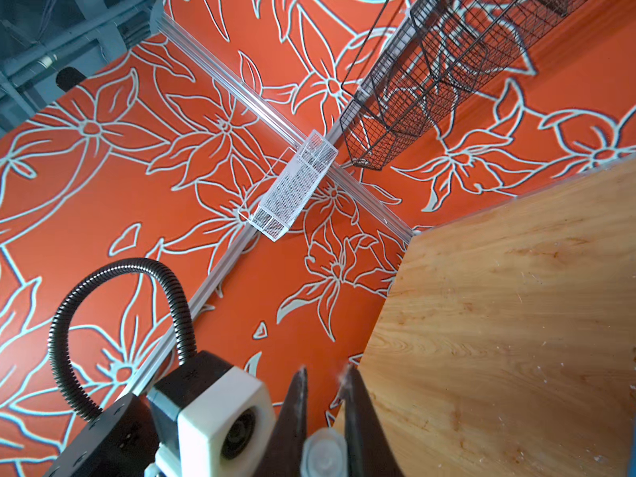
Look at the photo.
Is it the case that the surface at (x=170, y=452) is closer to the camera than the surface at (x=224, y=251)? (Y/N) Y.
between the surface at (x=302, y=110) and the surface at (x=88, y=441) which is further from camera The surface at (x=302, y=110).
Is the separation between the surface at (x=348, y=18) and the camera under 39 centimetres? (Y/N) N.
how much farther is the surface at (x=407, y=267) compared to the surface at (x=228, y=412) 66.8 centimetres.
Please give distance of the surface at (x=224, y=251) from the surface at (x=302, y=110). 41.3 centimetres.
